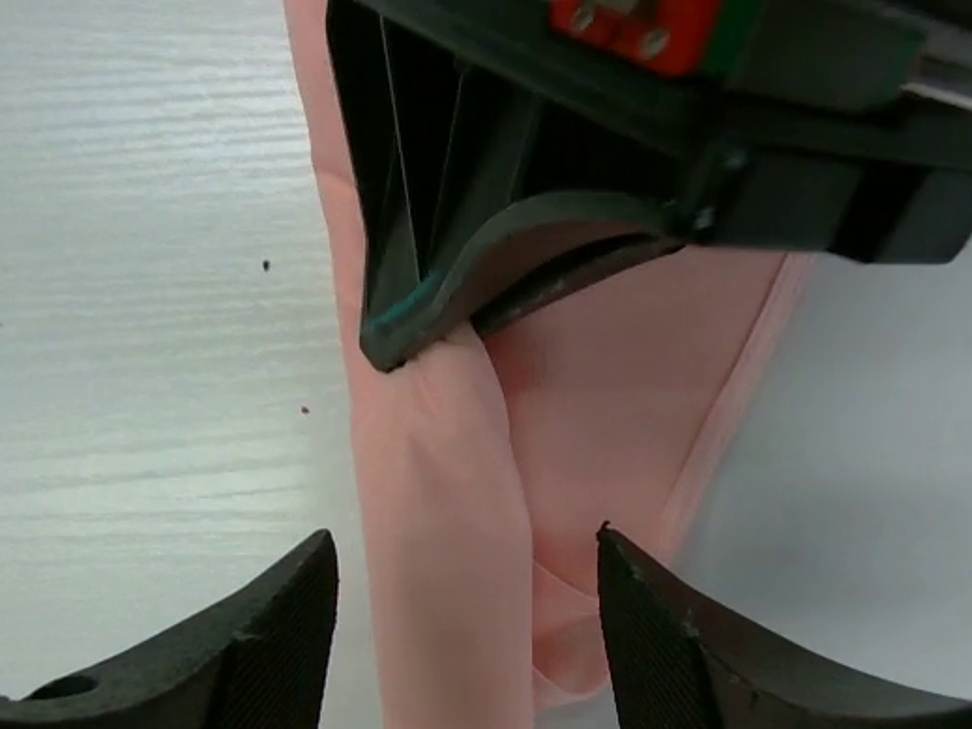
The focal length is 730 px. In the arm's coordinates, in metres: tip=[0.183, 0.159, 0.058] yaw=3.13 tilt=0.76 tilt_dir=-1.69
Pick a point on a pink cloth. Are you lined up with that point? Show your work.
Pink cloth: pixel (594, 413)
Where the gripper would land if lowered vertically: (456, 536)
Error right in the image ≈ 0.041 m
Error up in the image ≈ 0.024 m
Image right, in the arm's axes = (cos(yaw), sin(yaw)) = (cos(3.13), sin(3.13)) = (-1.000, 0.012)
Image up, in the arm's axes = (-sin(yaw), cos(yaw)) = (-0.012, -1.000)
Move = error right · image right + error up · image up = 0.041 · (-1.000, 0.012) + 0.024 · (-0.012, -1.000) = (-0.041, -0.024) m
New position = tip + move = (0.183, 0.159) + (-0.041, -0.024) = (0.142, 0.135) m
Length of the move = √((-0.041)² + (-0.024)²) = 0.048 m
Lined up (within 0.02 m)? 0.048 ≥ 0.02, so no
